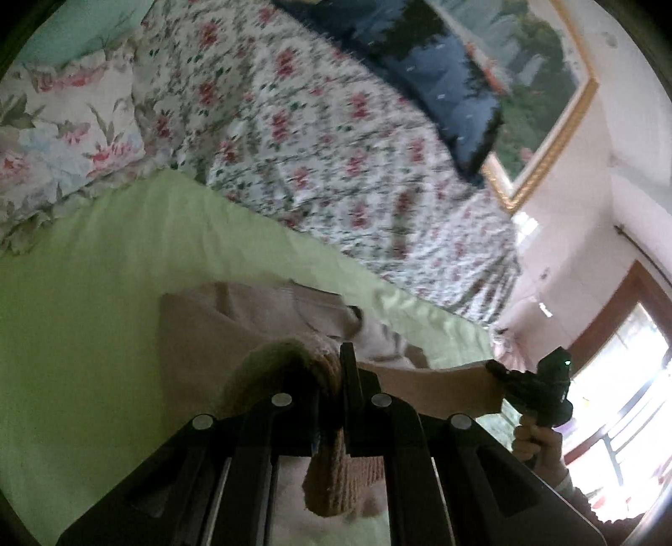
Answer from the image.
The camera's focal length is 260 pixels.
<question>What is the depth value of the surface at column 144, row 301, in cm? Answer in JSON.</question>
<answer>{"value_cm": 22.7}</answer>
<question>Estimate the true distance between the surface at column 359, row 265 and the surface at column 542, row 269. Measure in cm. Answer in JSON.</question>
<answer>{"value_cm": 169.6}</answer>
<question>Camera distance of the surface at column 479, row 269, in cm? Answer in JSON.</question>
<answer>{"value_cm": 87.1}</answer>
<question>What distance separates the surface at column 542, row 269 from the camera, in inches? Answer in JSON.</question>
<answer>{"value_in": 57.1}</answer>
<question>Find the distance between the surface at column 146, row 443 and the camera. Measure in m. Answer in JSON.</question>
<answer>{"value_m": 0.145}</answer>
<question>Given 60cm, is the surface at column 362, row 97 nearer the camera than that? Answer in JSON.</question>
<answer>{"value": true}</answer>
